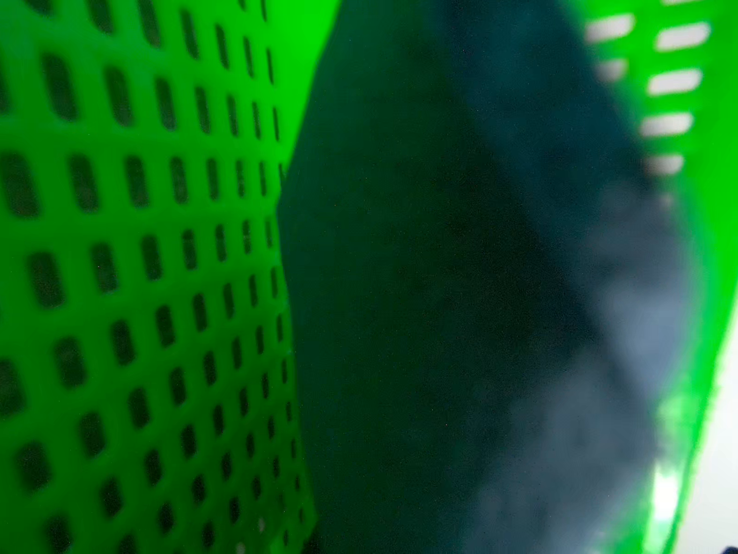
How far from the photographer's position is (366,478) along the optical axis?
0.240 feet

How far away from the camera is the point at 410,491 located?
3.22 inches

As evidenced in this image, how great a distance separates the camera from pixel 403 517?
2.48 inches

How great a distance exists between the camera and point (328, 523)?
8.6 cm

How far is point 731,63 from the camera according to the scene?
0.081 meters

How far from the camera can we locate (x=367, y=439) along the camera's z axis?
0.087 meters

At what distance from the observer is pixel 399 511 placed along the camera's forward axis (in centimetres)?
6.4

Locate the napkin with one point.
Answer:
[448,287]
